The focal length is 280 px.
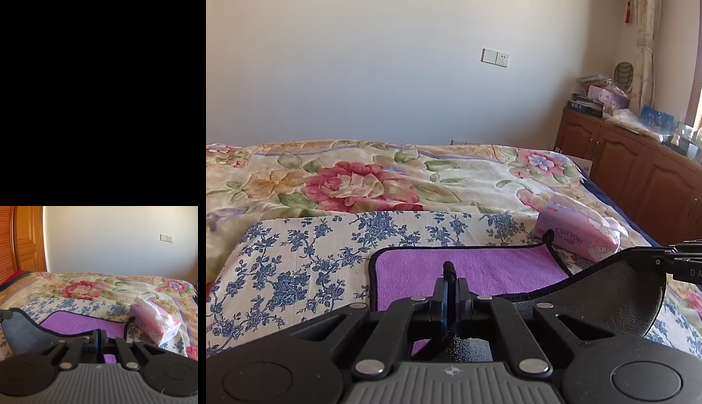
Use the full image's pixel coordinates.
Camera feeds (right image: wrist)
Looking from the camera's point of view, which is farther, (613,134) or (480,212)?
(613,134)

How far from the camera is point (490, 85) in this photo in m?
1.588

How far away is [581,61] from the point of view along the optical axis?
1638 mm

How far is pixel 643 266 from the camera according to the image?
0.757ft

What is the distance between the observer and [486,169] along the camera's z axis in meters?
0.816

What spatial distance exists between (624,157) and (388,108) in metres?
1.344

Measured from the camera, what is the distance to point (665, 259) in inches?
8.45

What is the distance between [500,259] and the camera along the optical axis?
0.402 metres

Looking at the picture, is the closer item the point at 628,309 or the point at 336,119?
the point at 628,309

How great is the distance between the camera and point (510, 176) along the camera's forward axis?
31.79 inches

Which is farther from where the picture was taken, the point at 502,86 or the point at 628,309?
the point at 502,86

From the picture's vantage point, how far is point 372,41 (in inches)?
50.65

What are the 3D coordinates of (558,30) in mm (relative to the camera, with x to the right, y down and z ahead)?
(684, -1155, 1496)

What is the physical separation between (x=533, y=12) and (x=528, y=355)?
189.9cm

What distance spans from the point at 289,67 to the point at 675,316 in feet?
5.945

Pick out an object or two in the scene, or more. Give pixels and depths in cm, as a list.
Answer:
- towel (480, 272): 36.4 cm
- bed (339, 183): 60.2 cm
- blue-flowered cloth (302, 253): 33.6 cm

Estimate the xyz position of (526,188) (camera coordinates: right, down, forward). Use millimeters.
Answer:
(200, -38, 752)

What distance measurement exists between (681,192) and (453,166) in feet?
3.461
